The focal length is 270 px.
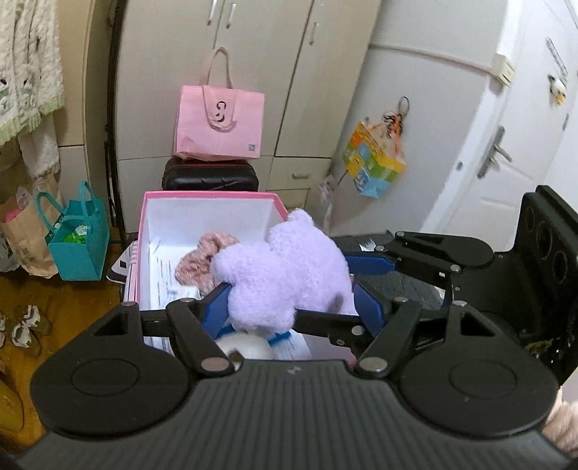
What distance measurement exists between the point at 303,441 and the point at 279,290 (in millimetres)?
111

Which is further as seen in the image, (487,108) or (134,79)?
(134,79)

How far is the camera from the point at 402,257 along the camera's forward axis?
0.611ft

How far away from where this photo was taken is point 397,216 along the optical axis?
1023 mm

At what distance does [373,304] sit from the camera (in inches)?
4.54

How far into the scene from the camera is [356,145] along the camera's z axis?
3.558 feet

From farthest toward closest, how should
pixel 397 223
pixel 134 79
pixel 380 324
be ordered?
pixel 397 223, pixel 134 79, pixel 380 324

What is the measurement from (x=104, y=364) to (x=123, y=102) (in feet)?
3.382

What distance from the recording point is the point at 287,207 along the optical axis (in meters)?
1.471

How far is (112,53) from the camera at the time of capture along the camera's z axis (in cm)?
67.8

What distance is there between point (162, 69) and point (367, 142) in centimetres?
83.2

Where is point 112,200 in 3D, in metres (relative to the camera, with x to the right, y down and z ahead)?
(-0.847, -0.108, 1.066)

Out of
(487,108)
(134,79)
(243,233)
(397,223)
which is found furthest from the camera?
(397,223)

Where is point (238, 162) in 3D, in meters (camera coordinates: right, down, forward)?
(-0.210, -0.239, 1.026)

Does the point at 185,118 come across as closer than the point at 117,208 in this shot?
Yes

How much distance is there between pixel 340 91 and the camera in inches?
45.23

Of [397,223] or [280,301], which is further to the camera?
[397,223]

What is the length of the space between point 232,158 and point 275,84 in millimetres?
364

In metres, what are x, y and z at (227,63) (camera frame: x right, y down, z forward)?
(-0.241, -0.598, 0.864)

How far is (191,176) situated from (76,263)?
0.530 meters

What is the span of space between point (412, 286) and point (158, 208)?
1.544 feet

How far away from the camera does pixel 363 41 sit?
3.334 feet

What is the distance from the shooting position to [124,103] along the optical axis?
774 millimetres
